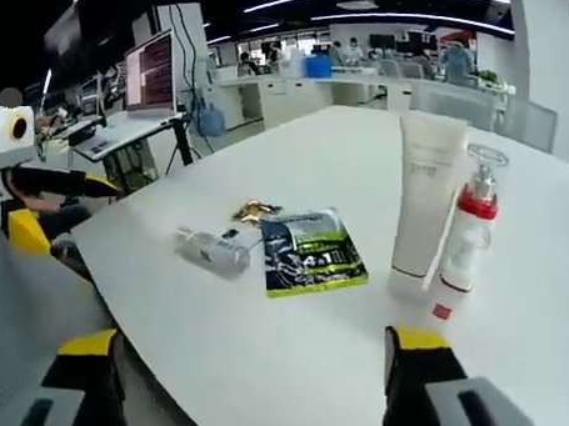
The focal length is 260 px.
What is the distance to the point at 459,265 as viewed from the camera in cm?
16.0

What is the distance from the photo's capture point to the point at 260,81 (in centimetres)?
285.5

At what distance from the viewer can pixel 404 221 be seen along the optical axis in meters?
0.225

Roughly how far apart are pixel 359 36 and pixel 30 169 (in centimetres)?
601.8

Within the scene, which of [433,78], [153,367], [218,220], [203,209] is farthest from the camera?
[433,78]

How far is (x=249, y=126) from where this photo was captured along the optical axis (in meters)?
3.779

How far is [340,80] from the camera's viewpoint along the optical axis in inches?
94.32

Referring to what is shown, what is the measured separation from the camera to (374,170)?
527 mm

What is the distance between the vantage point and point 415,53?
364.6 cm

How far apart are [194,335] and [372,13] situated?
20.442 ft

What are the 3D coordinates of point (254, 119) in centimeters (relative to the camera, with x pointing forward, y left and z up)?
(394.7, 45.0, 148.1)

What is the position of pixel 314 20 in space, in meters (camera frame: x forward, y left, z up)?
(4.555, -0.779, 4.142)

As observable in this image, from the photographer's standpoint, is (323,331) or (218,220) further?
(218,220)

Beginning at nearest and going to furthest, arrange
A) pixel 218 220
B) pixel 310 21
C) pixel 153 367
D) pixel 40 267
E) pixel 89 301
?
pixel 153 367 → pixel 40 267 → pixel 89 301 → pixel 218 220 → pixel 310 21

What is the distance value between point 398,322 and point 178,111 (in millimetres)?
658

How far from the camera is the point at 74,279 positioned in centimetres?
27.8

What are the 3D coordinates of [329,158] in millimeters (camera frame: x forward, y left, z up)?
(602, -107, 128)

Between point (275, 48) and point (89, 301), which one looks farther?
point (275, 48)

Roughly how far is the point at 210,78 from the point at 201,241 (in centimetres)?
385.6

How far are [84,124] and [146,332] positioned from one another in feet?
4.897

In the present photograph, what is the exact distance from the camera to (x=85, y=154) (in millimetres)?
482

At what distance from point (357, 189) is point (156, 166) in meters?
1.951

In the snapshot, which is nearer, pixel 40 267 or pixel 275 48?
pixel 40 267
